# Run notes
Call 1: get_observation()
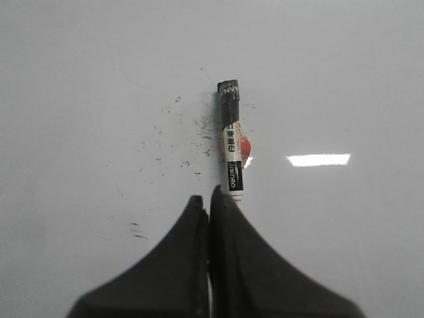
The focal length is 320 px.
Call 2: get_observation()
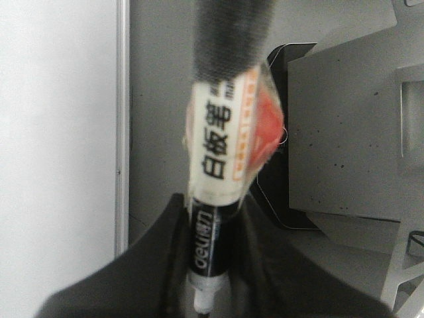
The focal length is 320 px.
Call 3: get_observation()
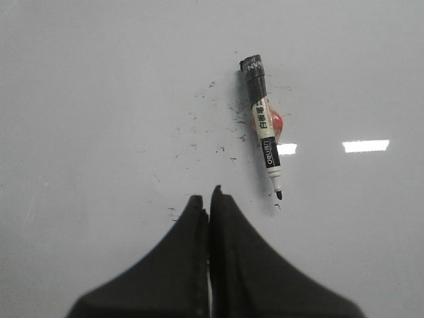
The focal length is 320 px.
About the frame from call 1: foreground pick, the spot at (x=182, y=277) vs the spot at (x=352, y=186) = spot at (x=182, y=277)
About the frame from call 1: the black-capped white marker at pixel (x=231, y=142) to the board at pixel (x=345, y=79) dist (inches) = 5.5
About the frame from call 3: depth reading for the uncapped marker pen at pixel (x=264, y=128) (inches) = 11.8
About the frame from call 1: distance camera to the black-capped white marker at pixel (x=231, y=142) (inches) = 12.1
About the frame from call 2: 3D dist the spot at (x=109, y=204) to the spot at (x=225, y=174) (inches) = 11.5
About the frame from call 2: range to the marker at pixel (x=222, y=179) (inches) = 3.7
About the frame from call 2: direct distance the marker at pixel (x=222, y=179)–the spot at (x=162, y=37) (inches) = 40.6
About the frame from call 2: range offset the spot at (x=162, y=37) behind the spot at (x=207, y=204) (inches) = 37.4
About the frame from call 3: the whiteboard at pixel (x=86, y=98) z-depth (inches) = 13.8
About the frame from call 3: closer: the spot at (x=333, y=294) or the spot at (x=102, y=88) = spot at (x=333, y=294)
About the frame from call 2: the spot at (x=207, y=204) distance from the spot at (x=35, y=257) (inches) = 10.1
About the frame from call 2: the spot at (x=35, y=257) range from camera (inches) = 11.3
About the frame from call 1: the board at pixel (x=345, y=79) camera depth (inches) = 13.5
